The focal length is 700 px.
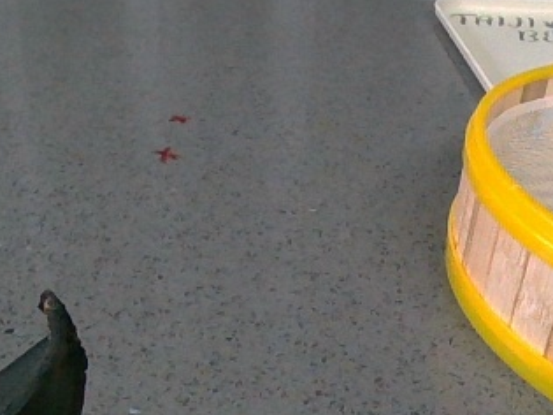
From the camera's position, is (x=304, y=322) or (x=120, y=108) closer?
(x=304, y=322)

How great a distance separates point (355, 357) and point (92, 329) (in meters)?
0.104

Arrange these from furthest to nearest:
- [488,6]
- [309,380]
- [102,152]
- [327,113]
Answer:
[488,6]
[327,113]
[102,152]
[309,380]

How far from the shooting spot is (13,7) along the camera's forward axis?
65.3 centimetres

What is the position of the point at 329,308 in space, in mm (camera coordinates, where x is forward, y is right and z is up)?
(294, 22, -42)

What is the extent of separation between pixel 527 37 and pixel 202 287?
0.440m

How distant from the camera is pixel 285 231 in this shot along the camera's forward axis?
1.126 feet

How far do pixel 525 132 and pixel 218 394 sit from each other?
0.206m

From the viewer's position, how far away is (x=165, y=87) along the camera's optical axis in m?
0.495

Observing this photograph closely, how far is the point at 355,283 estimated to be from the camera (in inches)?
12.13

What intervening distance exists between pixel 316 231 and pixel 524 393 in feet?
0.419

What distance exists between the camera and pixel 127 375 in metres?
0.261

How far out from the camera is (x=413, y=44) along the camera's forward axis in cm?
58.5

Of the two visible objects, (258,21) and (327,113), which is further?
(258,21)

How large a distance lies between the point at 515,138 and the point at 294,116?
0.512 ft

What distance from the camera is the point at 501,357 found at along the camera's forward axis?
0.266 meters

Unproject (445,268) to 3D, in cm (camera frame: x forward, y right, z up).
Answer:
(31.9, 7.8, -2.8)

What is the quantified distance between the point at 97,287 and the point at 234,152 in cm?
13.8

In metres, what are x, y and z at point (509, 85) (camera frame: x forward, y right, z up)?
(0.337, 0.114, 0.060)

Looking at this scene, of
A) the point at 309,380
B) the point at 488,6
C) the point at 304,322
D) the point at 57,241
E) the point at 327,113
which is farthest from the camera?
the point at 488,6

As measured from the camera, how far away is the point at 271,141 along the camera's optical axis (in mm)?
425

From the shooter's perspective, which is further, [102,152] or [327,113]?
[327,113]

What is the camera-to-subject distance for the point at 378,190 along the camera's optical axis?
377mm
